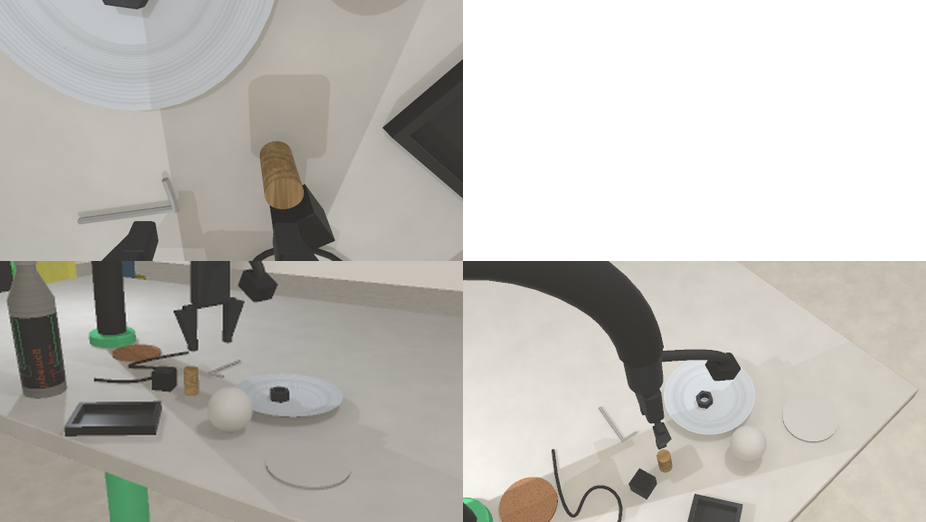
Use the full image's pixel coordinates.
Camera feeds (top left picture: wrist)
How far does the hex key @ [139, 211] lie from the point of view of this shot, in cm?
21.3

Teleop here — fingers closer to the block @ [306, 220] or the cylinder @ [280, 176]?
cylinder

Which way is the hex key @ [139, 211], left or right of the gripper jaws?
left

